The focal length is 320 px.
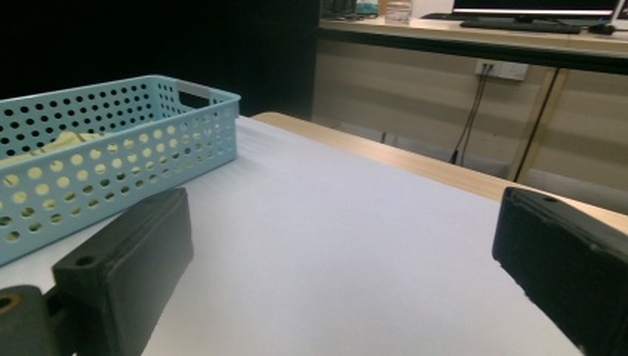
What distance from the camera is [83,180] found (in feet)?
0.934

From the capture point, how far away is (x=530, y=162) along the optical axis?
1280 millimetres

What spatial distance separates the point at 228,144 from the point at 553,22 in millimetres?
1570

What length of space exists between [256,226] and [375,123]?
134.3cm

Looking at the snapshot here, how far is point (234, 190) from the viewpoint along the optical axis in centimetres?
36.8

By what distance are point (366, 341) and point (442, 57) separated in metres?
1.312

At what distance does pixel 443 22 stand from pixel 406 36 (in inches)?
21.38

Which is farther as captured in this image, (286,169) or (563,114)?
(563,114)

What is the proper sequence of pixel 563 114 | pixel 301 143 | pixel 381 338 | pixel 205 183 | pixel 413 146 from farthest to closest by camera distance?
1. pixel 413 146
2. pixel 563 114
3. pixel 301 143
4. pixel 205 183
5. pixel 381 338

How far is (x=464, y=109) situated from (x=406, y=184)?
3.613 ft

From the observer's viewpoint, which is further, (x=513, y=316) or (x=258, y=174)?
(x=258, y=174)

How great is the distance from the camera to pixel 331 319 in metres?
0.226

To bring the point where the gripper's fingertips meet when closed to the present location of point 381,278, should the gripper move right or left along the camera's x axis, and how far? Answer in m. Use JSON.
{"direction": "right", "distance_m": 0.046}

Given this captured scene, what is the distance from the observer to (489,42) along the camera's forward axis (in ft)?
3.016

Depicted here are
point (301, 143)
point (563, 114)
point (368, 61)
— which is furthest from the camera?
point (368, 61)

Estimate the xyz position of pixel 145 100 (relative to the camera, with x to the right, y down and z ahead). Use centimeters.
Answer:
(-26.4, -12.1, 50.4)

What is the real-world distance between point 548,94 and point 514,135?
183mm

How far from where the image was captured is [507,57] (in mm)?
888

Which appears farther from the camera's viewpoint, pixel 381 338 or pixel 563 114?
pixel 563 114

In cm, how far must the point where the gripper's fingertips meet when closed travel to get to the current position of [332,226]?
20.5

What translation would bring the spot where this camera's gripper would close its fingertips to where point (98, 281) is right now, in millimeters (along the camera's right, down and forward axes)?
(-46, 11, -58)

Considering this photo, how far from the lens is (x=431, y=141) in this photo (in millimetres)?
1445

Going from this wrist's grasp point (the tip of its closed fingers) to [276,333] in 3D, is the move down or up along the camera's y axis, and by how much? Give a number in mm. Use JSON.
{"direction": "down", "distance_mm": 98}

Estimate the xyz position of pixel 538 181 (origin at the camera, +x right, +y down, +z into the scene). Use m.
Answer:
(1.106, 0.021, 1.572)

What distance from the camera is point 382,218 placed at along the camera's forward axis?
0.324 m

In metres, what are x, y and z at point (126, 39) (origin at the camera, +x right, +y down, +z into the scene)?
(-0.454, -0.336, 0.777)

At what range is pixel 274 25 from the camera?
1.158 metres
